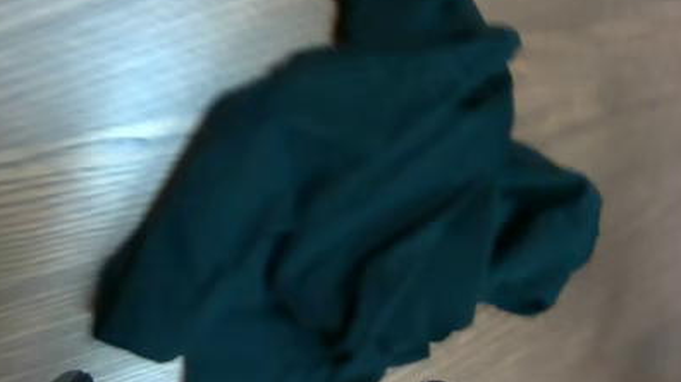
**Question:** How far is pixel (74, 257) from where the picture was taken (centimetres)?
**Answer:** Approximately 30.5 cm.

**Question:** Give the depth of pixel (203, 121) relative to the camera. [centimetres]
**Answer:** Approximately 33.6 cm.

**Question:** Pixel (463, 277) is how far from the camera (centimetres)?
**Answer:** Approximately 37.7 cm.

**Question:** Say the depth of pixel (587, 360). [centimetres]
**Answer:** Approximately 49.5 cm.

